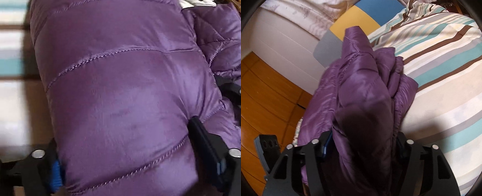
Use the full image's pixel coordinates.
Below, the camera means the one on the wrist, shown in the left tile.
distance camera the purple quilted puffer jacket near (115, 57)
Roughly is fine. Roughly 10 cm.
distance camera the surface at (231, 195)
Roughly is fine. Roughly 5 cm.
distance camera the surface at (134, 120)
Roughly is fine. Roughly 9 cm.
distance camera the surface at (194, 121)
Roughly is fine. Roughly 10 cm.
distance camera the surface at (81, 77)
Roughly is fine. Roughly 10 cm.
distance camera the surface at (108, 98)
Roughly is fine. Roughly 9 cm.
